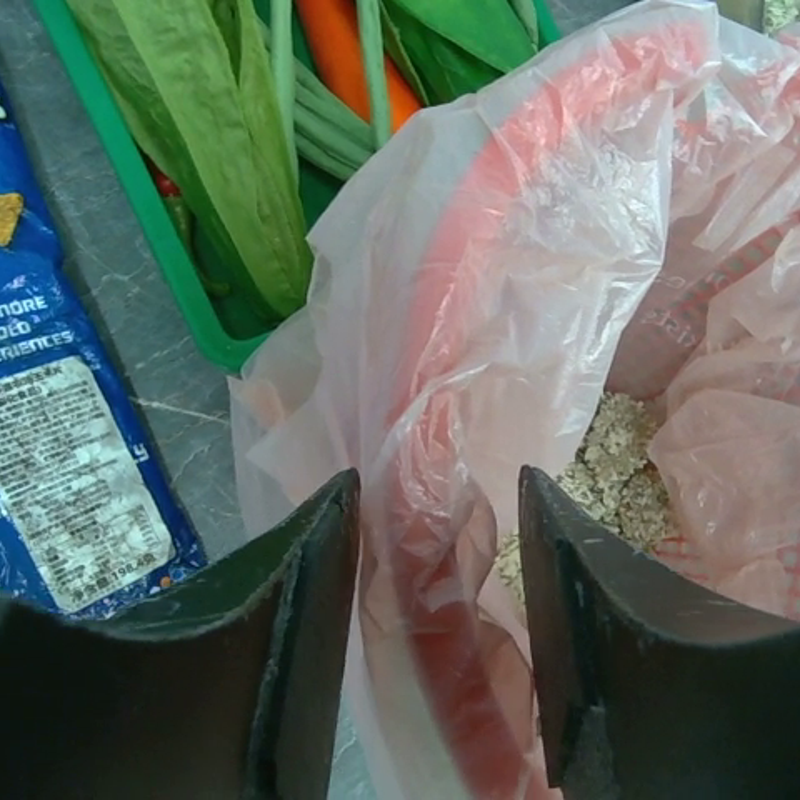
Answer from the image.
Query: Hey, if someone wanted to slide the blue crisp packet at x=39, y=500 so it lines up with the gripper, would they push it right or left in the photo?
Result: right
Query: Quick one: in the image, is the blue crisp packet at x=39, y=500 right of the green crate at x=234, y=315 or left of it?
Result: left
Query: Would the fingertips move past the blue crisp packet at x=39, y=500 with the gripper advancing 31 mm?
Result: no
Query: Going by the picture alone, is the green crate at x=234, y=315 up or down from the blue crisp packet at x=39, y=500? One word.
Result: up
